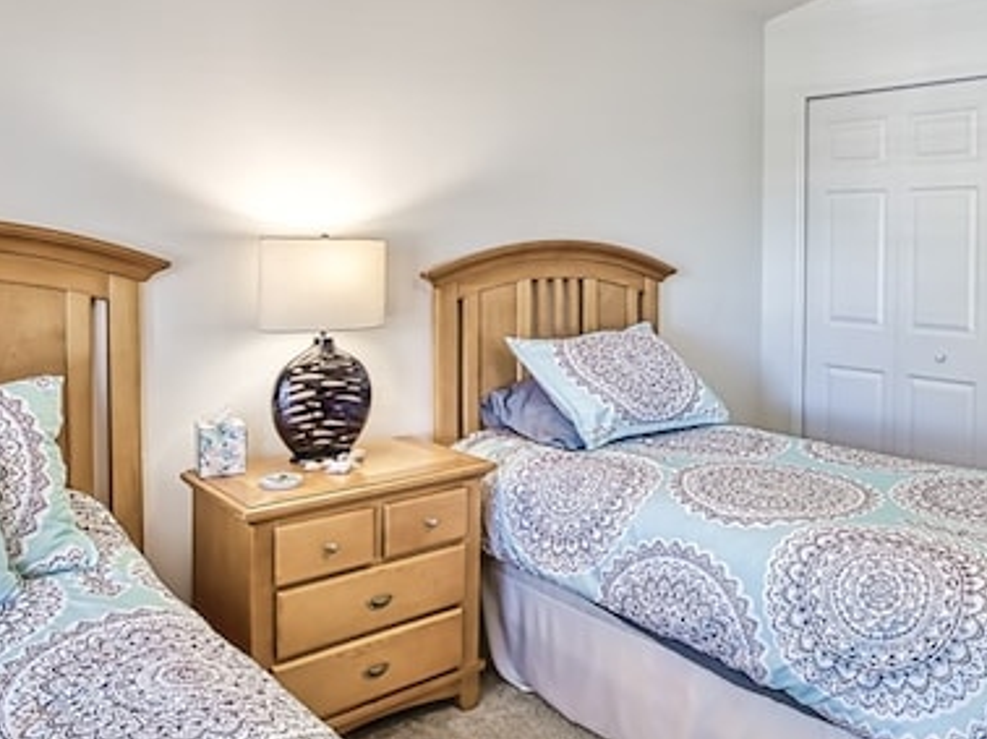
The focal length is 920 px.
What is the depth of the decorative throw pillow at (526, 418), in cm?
302.1
